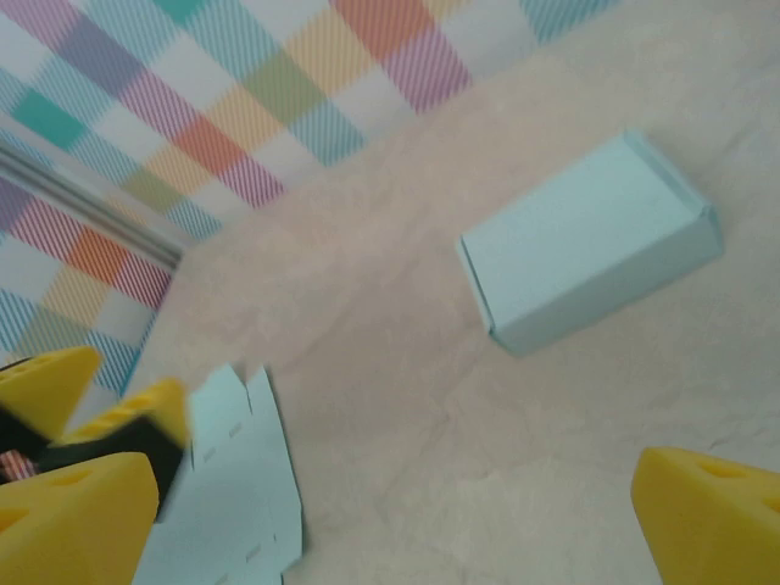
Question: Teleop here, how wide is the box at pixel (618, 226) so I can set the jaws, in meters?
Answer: 0.108 meters.

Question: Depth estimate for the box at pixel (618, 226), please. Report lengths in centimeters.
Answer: 31.1 centimeters.

